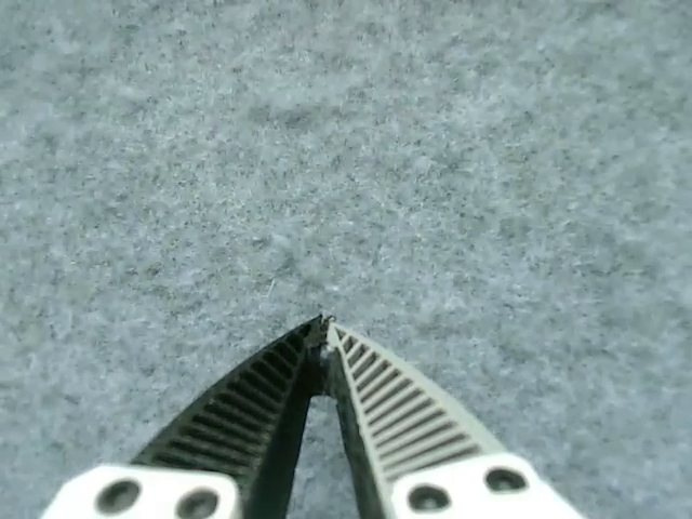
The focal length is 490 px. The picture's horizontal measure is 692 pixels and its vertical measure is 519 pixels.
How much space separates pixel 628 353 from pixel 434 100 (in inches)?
3.37

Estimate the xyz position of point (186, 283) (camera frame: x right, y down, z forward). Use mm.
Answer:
(-50, 8, 153)

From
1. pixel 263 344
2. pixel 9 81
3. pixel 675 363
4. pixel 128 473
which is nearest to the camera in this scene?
pixel 128 473

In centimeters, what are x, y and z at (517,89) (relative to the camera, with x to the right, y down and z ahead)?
(4.8, -4.7, 13.7)

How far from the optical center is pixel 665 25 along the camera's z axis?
130 millimetres

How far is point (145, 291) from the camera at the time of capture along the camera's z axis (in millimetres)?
155

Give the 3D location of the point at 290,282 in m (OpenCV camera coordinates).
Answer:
(-0.016, 0.007, 0.145)

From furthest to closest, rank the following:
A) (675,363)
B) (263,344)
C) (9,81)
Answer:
(9,81) > (263,344) > (675,363)

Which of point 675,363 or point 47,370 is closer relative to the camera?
point 675,363

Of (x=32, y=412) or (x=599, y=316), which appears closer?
(x=599, y=316)

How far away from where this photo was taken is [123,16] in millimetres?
166

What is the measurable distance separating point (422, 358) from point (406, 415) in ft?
0.145

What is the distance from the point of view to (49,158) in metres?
0.168

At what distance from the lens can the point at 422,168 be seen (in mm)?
140

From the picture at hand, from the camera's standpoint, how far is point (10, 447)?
0.161 m

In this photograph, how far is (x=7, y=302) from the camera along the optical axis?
166mm

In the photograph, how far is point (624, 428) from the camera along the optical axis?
12.3 cm

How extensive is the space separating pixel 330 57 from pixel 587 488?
0.139 m

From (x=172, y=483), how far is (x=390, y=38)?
129 millimetres

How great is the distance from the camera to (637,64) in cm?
13.1

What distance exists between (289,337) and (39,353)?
0.316ft

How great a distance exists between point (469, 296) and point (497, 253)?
0.014m

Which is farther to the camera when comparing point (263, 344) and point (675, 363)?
point (263, 344)
